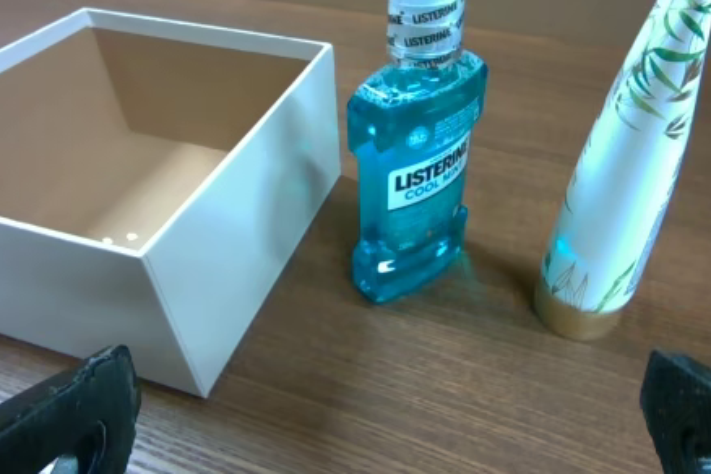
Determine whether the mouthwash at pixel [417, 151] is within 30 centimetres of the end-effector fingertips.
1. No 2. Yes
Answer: 2.
